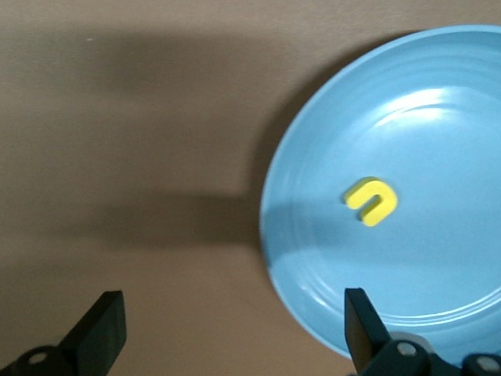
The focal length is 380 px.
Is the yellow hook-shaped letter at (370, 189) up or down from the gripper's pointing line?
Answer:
Up.
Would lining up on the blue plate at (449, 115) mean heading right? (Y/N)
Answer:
Y.
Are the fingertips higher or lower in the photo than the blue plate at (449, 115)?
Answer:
Lower.
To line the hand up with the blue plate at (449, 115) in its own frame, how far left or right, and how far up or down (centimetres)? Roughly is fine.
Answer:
Right: 11 centimetres, then up: 8 centimetres.
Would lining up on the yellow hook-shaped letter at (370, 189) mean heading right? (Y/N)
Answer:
Y.
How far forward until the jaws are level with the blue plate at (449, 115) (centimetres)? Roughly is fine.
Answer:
4 centimetres.
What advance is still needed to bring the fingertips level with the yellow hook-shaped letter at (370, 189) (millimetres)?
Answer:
44 millimetres.
